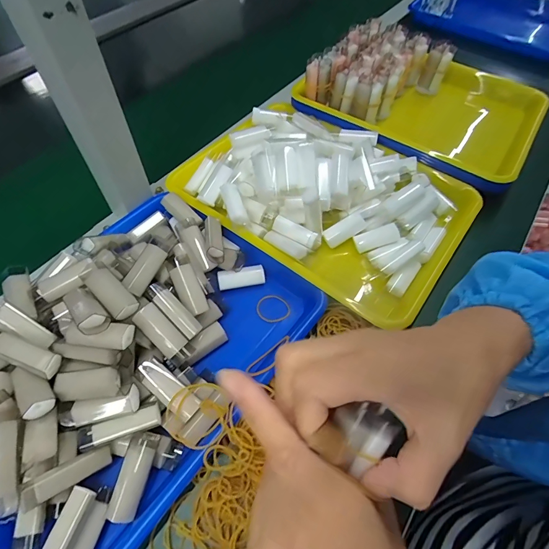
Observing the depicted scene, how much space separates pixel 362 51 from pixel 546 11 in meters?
0.594

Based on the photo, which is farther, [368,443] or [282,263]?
[282,263]

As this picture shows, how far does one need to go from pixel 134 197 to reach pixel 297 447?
33.4cm

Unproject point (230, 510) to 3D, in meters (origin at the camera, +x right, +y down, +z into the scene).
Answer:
(-0.034, 0.182, 0.268)

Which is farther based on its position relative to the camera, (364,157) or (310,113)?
(310,113)

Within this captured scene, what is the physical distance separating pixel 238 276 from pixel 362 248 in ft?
0.484

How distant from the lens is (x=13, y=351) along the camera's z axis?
0.901ft

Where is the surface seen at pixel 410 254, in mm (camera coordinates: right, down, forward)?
(146, -21, 372)

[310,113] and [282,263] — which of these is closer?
[282,263]

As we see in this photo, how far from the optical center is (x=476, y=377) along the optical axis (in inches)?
7.44

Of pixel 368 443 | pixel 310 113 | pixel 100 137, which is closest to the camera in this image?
pixel 368 443

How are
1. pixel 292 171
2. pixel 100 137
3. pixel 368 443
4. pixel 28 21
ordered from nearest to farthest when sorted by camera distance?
pixel 368 443 < pixel 28 21 < pixel 100 137 < pixel 292 171

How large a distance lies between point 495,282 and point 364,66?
38.3 centimetres

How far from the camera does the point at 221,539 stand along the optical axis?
0.846 ft

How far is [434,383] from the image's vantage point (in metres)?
0.180

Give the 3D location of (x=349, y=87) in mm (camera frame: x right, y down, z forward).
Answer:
(103, -255, 474)

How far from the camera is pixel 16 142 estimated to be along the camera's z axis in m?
1.029

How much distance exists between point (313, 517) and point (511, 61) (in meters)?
0.853

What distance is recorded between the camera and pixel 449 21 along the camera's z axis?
707 millimetres

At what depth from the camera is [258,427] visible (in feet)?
0.558

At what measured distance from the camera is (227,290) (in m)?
0.367

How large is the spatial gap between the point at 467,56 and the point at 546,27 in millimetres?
263

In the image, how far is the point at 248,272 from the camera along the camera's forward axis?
37.1 cm
